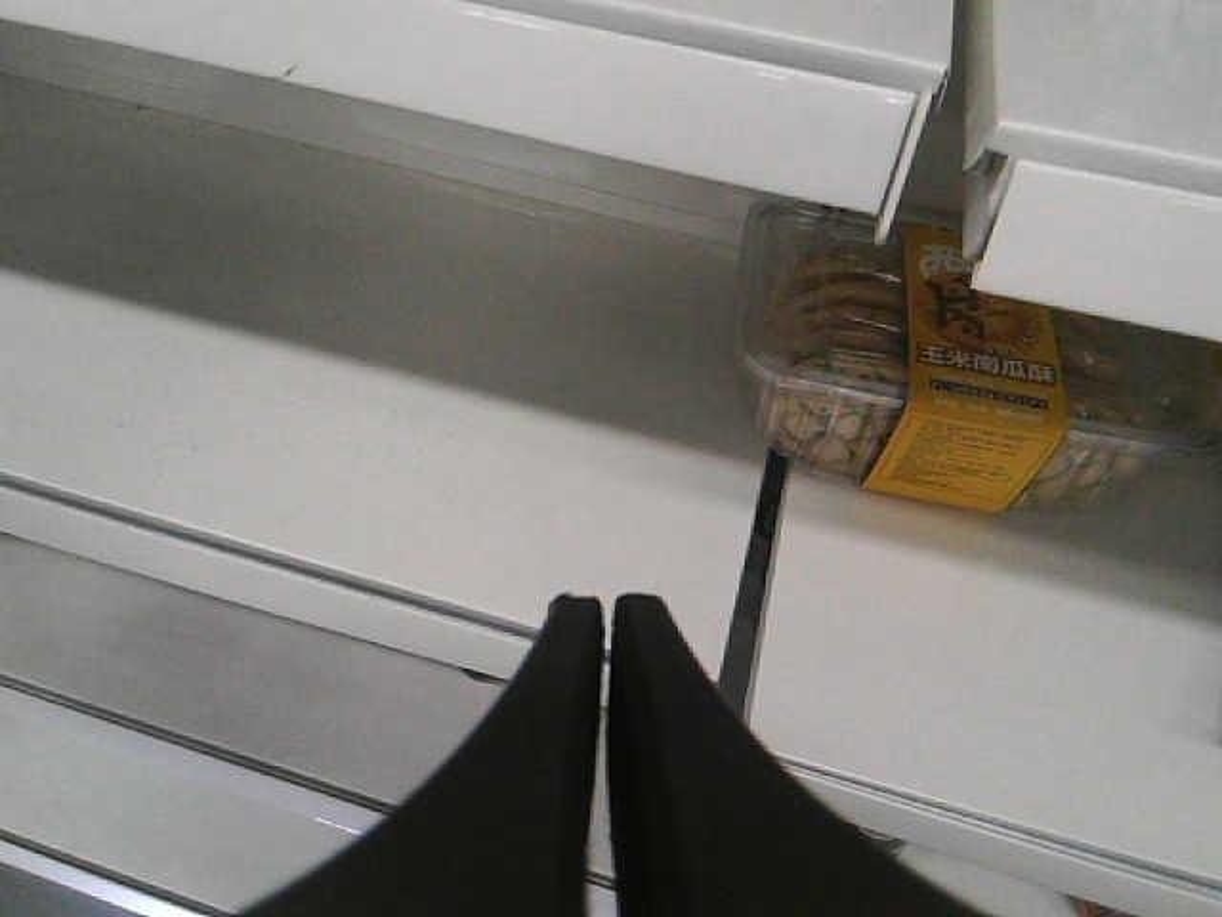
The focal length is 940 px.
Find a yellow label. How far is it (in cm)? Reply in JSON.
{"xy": [982, 425], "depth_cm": 43.4}
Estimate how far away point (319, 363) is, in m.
0.545
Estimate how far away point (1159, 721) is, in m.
0.431
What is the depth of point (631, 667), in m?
0.097
